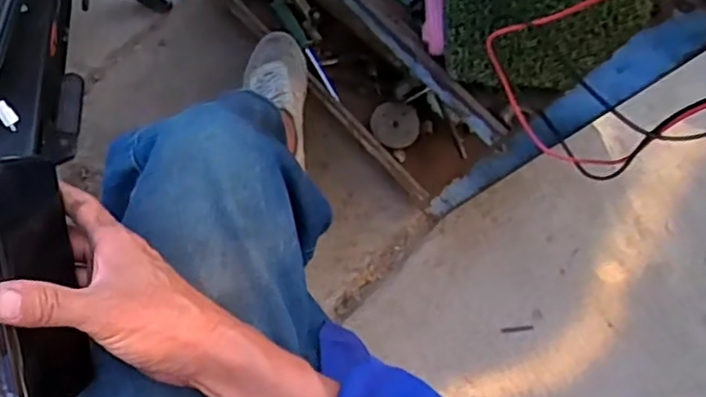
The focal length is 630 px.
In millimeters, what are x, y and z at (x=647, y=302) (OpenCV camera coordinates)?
(443, 161, 1103)

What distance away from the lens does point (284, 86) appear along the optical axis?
891 millimetres

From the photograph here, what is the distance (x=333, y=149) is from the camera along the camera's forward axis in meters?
1.064

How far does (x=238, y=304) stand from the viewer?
414 millimetres

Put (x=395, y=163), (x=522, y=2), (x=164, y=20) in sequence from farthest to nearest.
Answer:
(x=164, y=20) > (x=395, y=163) > (x=522, y=2)

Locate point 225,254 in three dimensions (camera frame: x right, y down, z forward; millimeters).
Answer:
(-87, 38, 415)

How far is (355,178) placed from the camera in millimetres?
1074

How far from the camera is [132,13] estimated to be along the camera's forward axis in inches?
42.24

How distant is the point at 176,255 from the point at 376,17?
0.418 m

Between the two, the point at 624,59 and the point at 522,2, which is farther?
the point at 522,2

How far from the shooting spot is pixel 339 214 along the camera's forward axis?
1.068m

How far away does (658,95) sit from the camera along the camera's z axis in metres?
1.261

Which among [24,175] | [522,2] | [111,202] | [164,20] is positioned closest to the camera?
[24,175]

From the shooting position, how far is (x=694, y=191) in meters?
1.148

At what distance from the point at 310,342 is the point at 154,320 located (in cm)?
16.5

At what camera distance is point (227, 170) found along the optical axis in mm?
425

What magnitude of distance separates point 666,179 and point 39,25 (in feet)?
3.237

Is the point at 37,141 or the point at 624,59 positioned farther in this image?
the point at 37,141

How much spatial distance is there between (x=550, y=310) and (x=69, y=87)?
2.667ft

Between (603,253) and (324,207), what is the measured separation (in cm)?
72.1

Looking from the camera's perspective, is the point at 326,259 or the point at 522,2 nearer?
the point at 522,2

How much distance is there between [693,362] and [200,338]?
96.3cm

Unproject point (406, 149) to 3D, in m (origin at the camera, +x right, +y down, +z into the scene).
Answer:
(0.074, -0.077, 1.020)
